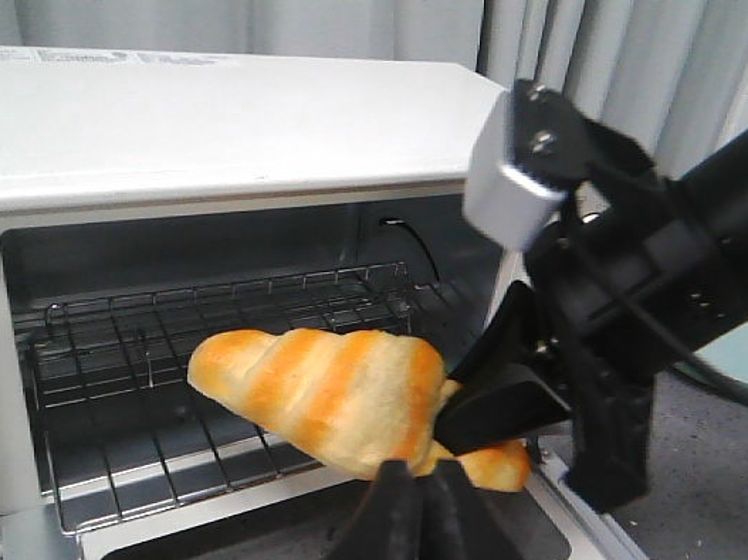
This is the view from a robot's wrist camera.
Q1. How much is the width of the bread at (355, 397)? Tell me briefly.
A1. 2.2 inches wide.

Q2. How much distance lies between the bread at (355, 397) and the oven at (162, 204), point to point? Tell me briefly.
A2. ~4.2 inches

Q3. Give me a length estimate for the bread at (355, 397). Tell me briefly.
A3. Looks like 3.6 inches.

